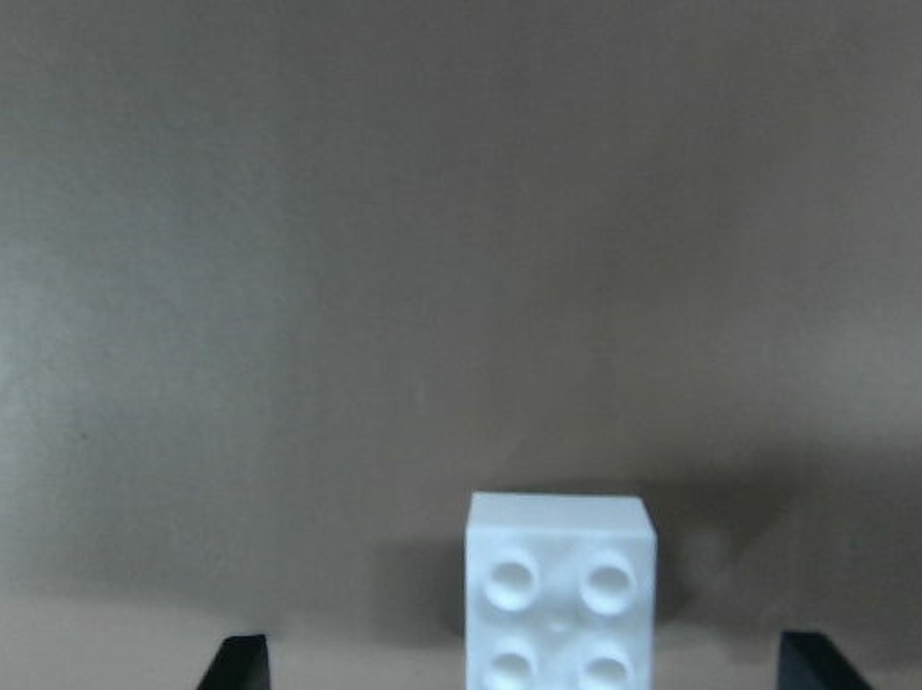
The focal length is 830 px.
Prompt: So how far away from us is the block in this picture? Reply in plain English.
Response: Estimated at 14.1 cm.

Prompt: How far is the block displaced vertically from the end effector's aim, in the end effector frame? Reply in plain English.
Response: A correction of 2.3 cm up.

